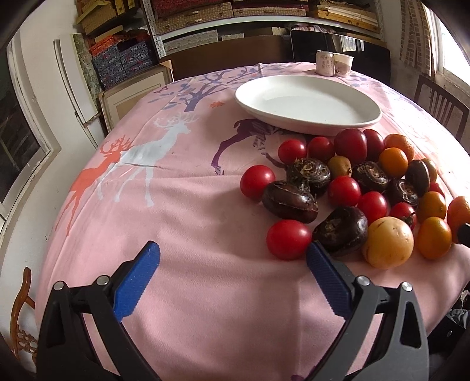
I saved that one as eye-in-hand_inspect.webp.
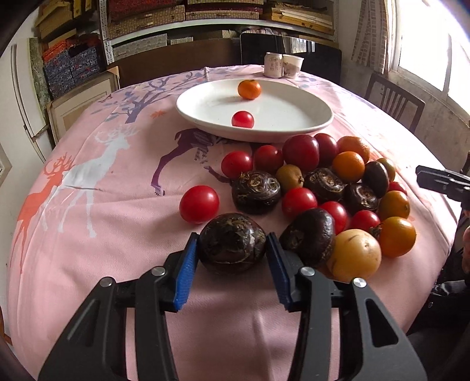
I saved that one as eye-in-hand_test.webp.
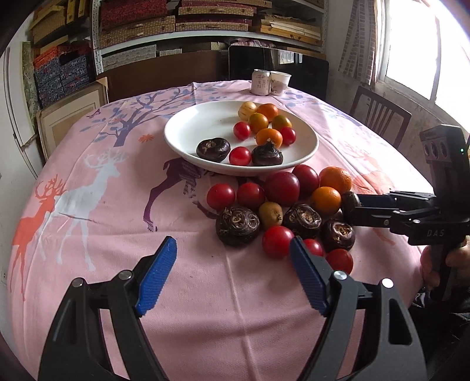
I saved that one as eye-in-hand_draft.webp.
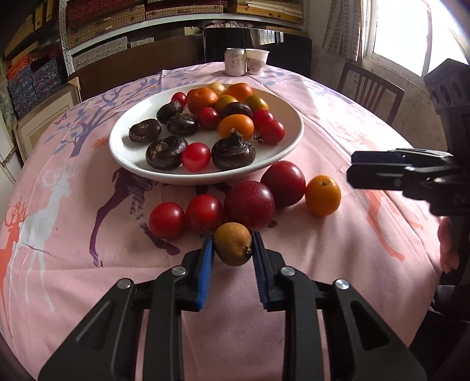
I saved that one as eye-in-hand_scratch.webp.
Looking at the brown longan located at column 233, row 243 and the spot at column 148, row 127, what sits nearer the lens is the brown longan located at column 233, row 243.
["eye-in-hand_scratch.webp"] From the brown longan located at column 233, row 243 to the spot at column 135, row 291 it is 6.4 cm.
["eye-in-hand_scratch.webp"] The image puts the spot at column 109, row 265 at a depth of 12.0 cm.
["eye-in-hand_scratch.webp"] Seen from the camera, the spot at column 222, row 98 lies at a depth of 22.7 cm.
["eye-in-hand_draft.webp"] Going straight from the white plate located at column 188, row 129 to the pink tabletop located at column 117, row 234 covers 21.8 cm.
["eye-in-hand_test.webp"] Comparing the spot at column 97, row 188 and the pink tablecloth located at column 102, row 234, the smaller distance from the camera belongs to the pink tablecloth located at column 102, row 234.
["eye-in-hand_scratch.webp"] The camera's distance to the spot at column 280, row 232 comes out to 14.7 cm.
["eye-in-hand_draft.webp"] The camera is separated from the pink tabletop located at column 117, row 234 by 16.6 cm.
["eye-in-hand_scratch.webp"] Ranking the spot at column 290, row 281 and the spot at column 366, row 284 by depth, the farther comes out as the spot at column 366, row 284.
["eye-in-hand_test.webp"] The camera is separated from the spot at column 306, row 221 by 10.6 cm.
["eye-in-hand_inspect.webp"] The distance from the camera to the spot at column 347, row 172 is 14.2 cm.
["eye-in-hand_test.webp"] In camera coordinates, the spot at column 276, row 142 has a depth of 20.7 cm.
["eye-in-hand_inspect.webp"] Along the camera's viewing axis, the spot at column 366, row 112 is 22.7 cm out.
